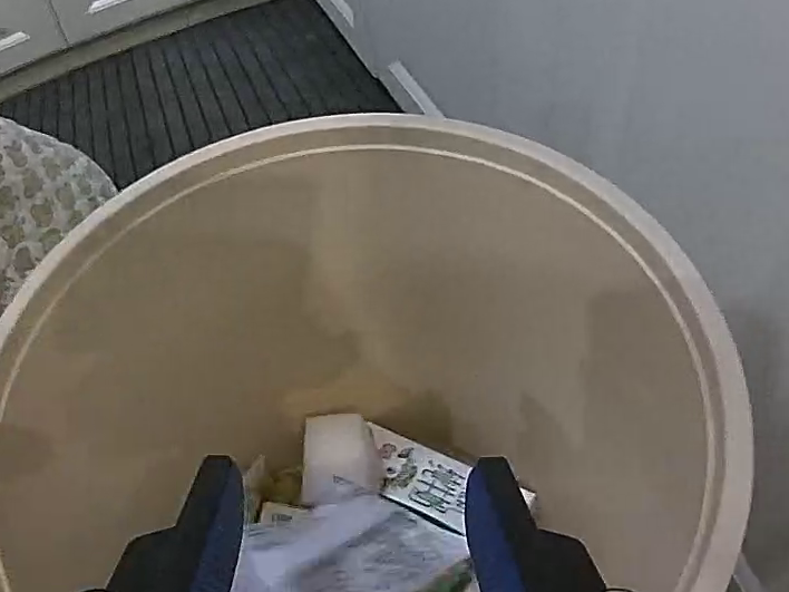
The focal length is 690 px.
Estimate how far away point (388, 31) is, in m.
0.853
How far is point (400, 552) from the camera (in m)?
0.293
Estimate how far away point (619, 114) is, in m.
0.420
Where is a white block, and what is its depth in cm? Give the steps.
Position in the image: (338, 445)
Endpoints: (302, 462), (378, 454)
Span in the image = √((378 − 302)² + (462 − 454)²) = 76 px
Physical span ≈ 4.6 cm
Depth = focal length × physical span / span in the image = 690 × 4.6 / 76 = 41.8 cm
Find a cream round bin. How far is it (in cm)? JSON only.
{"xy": [338, 133], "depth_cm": 29.0}
